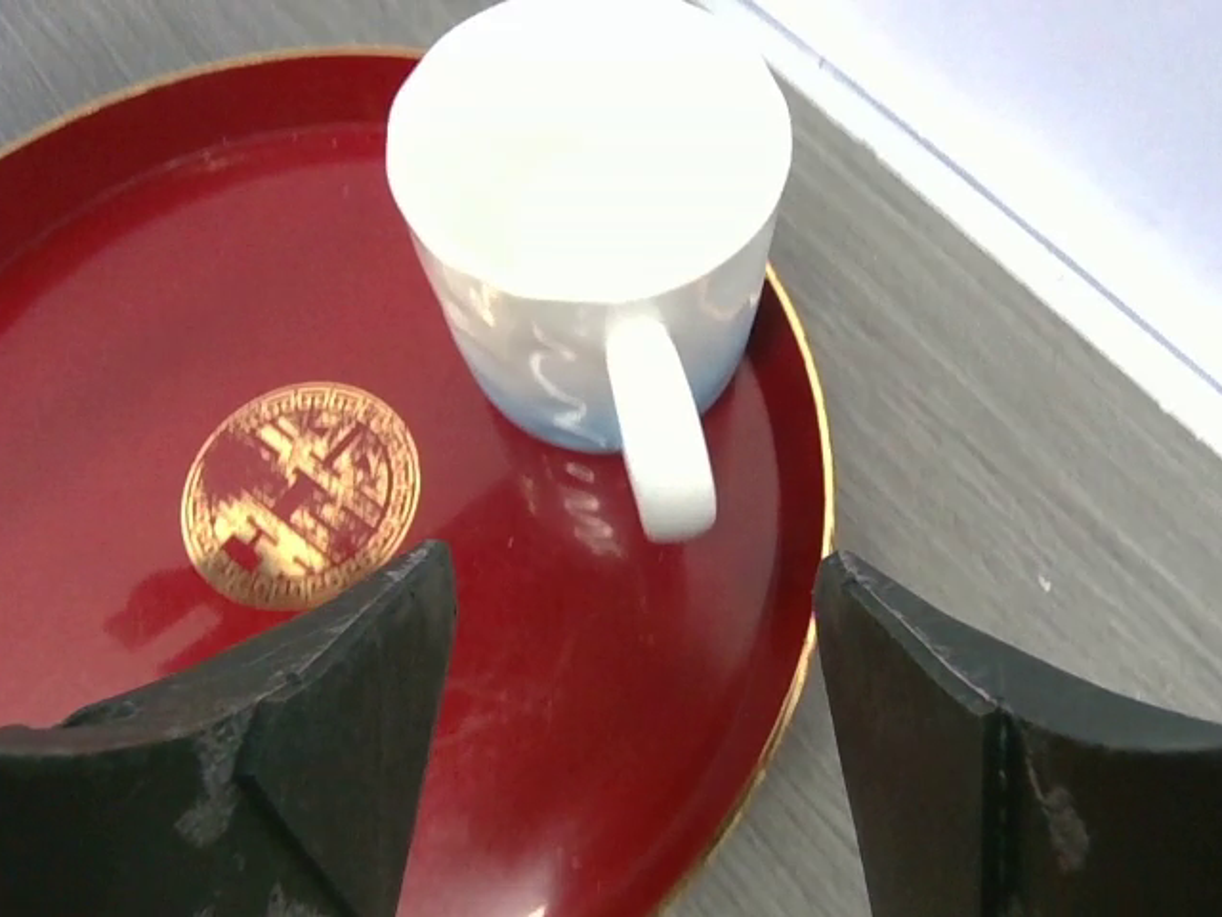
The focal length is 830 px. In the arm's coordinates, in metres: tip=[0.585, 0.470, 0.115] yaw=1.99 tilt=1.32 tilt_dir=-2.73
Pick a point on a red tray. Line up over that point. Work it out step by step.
Red tray: pixel (161, 272)
Spot straight below the gripper: (629, 666)
Error right in the picture ~ -0.157 m
Error up in the picture ~ 0.129 m
Picture right, in the arm's axes = (cos(yaw), sin(yaw)) = (cos(1.99), sin(1.99)) = (-0.407, 0.913)
Picture up, in the arm's axes = (-sin(yaw), cos(yaw)) = (-0.913, -0.407)
Move = error right * picture right + error up * picture up = -0.157 * (-0.407, 0.913) + 0.129 * (-0.913, -0.407) = (-0.054, -0.196) m
New position = tip + move = (0.585, 0.470) + (-0.054, -0.196) = (0.531, 0.274) m
Distance to move = sqrt((-0.054)**2 + (-0.196)**2) = 0.203 m
Already lined up (within 0.02 m)? 0.203 >= 0.02, so no
